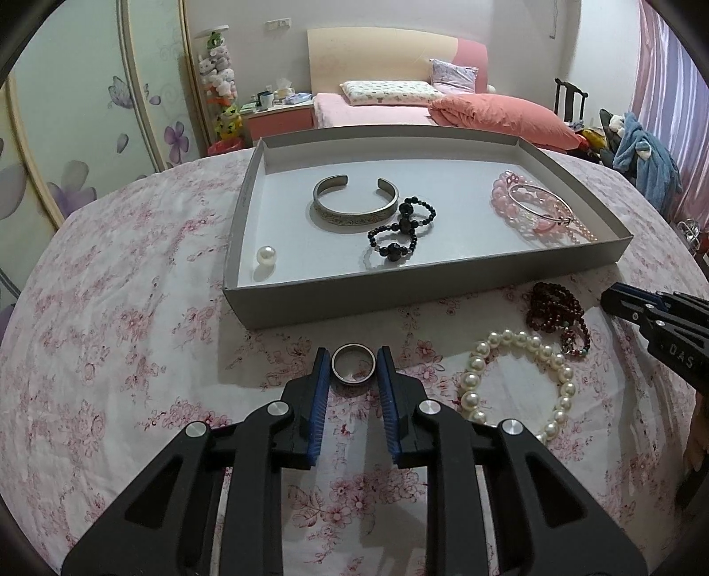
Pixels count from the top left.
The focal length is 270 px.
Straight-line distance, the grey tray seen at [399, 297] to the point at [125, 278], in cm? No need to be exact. 21 cm
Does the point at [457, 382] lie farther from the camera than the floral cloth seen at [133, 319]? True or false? False
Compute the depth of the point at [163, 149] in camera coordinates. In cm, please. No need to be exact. 109 cm
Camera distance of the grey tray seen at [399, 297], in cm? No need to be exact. 14 cm
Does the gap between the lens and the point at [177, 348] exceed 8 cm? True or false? True
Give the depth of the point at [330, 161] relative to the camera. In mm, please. 256 mm
